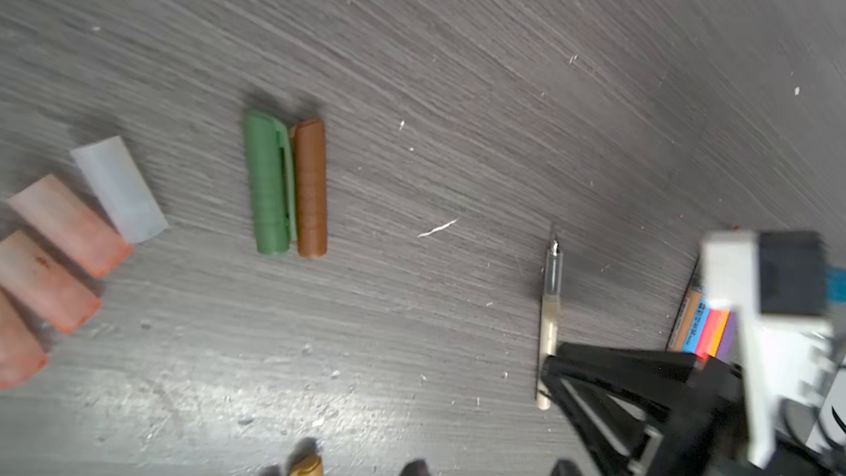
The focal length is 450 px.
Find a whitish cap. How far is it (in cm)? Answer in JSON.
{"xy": [120, 187], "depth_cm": 16.6}
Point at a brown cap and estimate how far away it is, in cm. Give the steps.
Location: (309, 187)
Edges: (307, 119), (314, 258)
Apparent span = √((314 − 307)² + (258 − 119)²) = 139 px
Actual span ≈ 5.8 cm
Distance = focal length × actual span / apparent span = 450 × 5.8 / 139 = 18.8 cm
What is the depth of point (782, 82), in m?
0.391
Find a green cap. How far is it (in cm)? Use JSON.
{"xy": [269, 180], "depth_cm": 19.1}
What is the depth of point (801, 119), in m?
0.422
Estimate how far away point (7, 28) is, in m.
0.151
